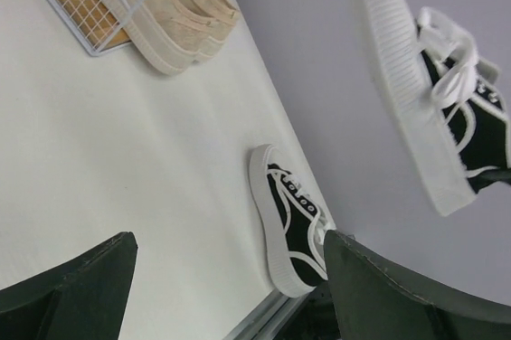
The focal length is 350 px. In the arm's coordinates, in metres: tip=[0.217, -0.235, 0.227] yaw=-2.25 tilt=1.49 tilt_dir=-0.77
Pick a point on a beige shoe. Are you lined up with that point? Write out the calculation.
Beige shoe: at (170, 26)
Spot straight below the gripper: (32, 321)
Offset right in the picture ≈ 0.029 m
Offset up in the picture ≈ 0.338 m
Picture right, in the arm's axes = (cos(yaw), sin(yaw)) = (cos(-2.25), sin(-2.25)) = (-0.628, -0.778)
Picture up, in the arm's axes = (-sin(yaw), cos(yaw)) = (0.778, -0.628)
Move = offset right × picture right + offset up × picture up = 0.029 × (-0.628, -0.778) + 0.338 × (0.778, -0.628) = (0.245, -0.235) m
Target = tip + move = (0.217, -0.235) + (0.245, -0.235) = (0.462, -0.470) m
Distance to move = √(0.245² + (-0.235)²) = 0.339 m
Lined up (within 0.02 m)? 0.339 ≥ 0.02, so no
